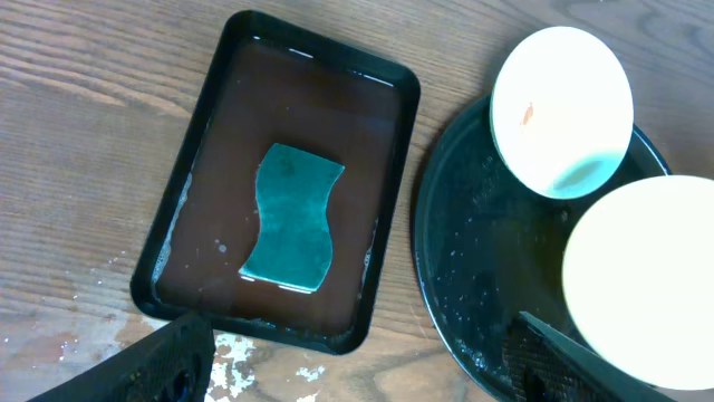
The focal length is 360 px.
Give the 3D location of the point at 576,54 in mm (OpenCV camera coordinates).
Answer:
(246, -167, 408)

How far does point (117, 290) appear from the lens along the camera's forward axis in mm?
296

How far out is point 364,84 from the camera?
0.37 meters

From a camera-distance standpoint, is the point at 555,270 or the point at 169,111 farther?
the point at 555,270

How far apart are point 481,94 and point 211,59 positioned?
289 mm

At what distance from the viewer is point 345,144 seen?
0.36 meters

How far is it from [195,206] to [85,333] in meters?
0.13

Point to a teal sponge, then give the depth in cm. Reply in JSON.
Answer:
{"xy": [292, 218], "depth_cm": 32.2}

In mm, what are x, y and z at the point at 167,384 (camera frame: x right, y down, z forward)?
(-41, 39, 77)

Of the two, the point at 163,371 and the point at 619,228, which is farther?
the point at 619,228

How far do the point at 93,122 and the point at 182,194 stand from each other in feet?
0.33

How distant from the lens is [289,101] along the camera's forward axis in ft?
1.15

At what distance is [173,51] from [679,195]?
19.11 inches

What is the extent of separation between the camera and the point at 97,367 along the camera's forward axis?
63 millimetres

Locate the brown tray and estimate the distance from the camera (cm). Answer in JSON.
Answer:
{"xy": [223, 168], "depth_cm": 32.4}

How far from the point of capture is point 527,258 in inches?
15.25

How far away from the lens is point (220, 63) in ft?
1.06

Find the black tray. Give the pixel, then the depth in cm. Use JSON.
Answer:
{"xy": [457, 257], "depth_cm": 36.8}

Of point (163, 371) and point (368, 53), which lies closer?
point (163, 371)

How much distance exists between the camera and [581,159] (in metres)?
0.42
